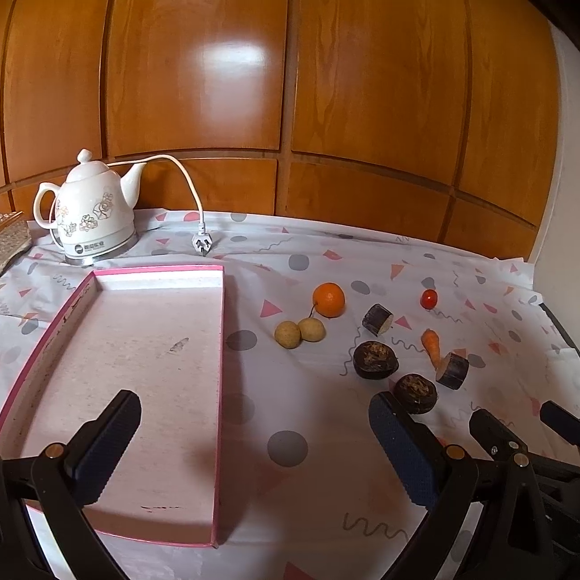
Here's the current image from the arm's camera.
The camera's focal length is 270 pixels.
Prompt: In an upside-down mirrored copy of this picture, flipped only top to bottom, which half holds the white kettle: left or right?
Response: left

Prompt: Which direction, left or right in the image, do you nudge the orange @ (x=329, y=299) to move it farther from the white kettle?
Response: right

